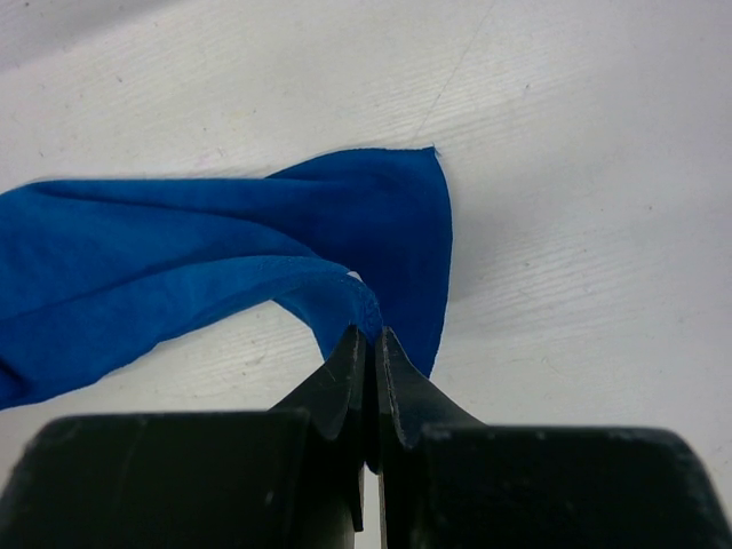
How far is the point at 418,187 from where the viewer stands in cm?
27.0

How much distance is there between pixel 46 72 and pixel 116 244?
11.9 centimetres

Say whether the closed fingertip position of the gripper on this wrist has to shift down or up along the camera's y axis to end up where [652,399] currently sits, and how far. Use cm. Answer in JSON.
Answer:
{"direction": "down", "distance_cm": 5.7}

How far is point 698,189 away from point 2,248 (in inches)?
17.90

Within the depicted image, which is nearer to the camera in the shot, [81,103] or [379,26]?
[379,26]

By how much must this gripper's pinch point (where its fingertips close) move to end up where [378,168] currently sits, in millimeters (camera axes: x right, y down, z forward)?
(3, -86, 122)

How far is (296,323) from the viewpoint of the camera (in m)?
0.31

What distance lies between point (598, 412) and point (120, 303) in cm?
33.4

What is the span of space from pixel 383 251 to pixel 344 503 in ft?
0.73

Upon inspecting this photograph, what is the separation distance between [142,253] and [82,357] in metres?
0.10

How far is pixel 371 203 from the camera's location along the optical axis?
0.28 meters

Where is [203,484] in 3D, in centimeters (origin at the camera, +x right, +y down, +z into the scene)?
(-1.2, 1.4, 3.1)

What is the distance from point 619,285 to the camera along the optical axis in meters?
0.27

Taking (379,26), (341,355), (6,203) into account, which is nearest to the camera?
(341,355)

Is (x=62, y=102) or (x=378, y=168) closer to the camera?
(x=378, y=168)

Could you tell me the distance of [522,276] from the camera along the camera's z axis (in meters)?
0.28

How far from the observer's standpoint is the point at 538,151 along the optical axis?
0.26 metres

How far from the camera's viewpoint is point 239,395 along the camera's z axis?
329mm

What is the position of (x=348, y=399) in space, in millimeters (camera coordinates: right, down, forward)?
(-5, 22, 85)

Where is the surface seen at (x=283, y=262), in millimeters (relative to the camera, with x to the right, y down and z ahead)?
(-58, -12, 281)

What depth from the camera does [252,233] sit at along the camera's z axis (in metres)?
0.29

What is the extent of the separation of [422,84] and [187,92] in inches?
5.81

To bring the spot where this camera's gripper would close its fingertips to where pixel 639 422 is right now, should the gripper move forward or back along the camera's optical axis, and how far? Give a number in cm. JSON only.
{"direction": "back", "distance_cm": 11.5}

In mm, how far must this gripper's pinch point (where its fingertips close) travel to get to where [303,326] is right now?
165

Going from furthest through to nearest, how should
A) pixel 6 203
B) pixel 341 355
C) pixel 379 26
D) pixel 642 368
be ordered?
1. pixel 6 203
2. pixel 642 368
3. pixel 379 26
4. pixel 341 355

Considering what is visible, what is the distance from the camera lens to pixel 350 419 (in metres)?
0.07

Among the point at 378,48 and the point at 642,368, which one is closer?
the point at 378,48
